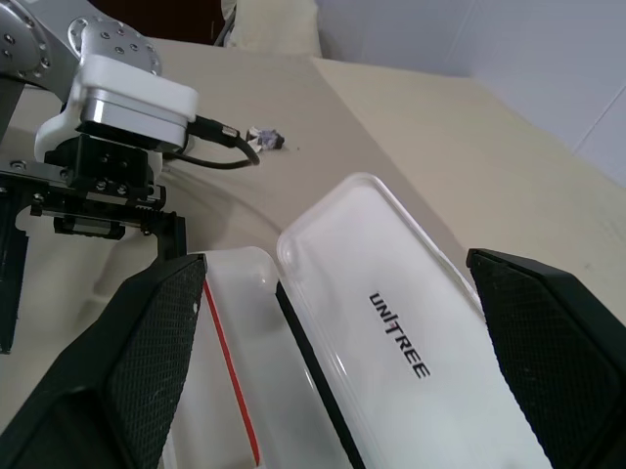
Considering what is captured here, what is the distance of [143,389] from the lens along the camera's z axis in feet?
0.209

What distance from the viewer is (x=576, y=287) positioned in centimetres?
7.2

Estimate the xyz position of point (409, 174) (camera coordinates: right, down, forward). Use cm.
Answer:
(12.0, -7.3, 47.0)

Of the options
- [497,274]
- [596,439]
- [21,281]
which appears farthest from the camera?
[21,281]

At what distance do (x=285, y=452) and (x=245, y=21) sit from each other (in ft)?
4.058

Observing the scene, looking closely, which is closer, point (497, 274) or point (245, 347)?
point (497, 274)

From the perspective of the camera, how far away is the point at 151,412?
66mm

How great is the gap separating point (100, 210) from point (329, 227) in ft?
0.451

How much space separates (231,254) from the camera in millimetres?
279

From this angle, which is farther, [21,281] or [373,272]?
[373,272]

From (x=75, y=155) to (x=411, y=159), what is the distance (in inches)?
15.69

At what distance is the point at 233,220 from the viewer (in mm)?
321

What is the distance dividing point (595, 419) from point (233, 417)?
0.557 feet

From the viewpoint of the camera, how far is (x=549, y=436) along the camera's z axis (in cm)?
7.1

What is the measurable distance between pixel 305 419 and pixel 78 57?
24.4 cm

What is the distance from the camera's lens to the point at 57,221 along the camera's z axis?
0.696 feet

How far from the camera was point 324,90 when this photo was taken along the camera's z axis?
59.1 centimetres

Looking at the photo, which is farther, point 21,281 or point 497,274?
point 21,281

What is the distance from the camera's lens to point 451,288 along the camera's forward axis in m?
0.202

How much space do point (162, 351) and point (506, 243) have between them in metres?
0.408

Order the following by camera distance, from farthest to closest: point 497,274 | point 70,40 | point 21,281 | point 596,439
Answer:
point 70,40 > point 21,281 > point 497,274 > point 596,439

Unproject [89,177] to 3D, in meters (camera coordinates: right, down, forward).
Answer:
(-0.108, -0.028, 0.187)

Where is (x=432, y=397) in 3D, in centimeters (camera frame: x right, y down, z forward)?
(6.0, 8.0, 19.0)
